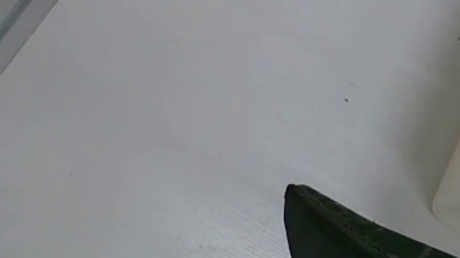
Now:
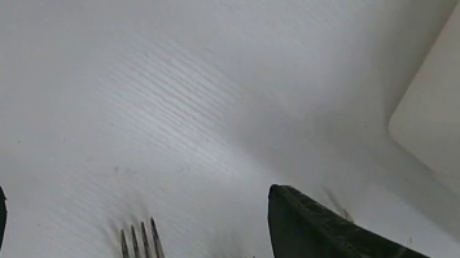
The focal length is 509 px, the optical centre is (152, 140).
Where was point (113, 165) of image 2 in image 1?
[198, 243]
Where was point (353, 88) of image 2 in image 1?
[394, 179]
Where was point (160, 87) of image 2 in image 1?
[231, 181]
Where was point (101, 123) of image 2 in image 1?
[187, 210]
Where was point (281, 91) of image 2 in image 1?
[332, 182]
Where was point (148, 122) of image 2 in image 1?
[224, 209]
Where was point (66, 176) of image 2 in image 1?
[161, 253]
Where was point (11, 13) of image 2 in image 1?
[117, 130]
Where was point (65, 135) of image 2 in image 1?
[159, 219]
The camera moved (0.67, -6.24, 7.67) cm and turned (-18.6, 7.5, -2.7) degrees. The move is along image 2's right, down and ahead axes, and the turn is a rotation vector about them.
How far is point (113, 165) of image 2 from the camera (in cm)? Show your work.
In image 1: (198, 243)
Lens distortion: small
With the camera's turn undone = (198, 243) rotated by (18.6, -7.5, 2.7) degrees = (130, 76)
Parallax in y = 76 − 165 = -89 px
Pixels from centre = 76 − 140 = -64 px
Depth = (focal length × move down − pixels from centre × move ahead) / parallax = (509 × (-6.24) − (-64) × 7.67) / (-89) = (-3176.16 − (-490.88)) / (-89) = -2685.28 / (-89) = 30.2 cm
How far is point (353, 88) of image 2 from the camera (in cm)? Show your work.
In image 1: (394, 179)
Lens distortion: small
With the camera's turn undone = (394, 179) rotated by (18.6, -7.5, 2.7) degrees = (323, 23)
Parallax in y = 23 − 88 = -65 px
Pixels from centre = 23 − 140 = -117 px
Depth = (focal length × move down − pixels from centre × move ahead) / parallax = (509 × (-6.24) − (-117) × 7.67) / (-65) = (-3176.16 − (-897.39)) / (-65) = -2278.77 / (-65) = 35.1 cm
